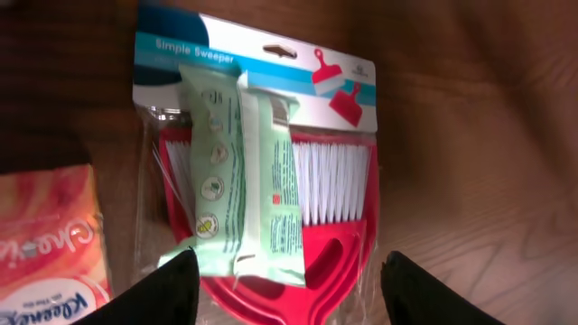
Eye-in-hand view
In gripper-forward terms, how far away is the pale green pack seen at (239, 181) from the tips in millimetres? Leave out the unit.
79
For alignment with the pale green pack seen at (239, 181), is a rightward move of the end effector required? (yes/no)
No.
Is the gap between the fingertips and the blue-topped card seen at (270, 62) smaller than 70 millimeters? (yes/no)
No.
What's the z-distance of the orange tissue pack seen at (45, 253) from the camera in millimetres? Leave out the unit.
136
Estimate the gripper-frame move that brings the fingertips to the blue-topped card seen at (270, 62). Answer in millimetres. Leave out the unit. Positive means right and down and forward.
-17, -42, 163
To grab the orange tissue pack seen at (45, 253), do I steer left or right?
left
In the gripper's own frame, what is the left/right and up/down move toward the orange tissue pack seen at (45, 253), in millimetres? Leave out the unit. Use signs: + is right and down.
-116, 26
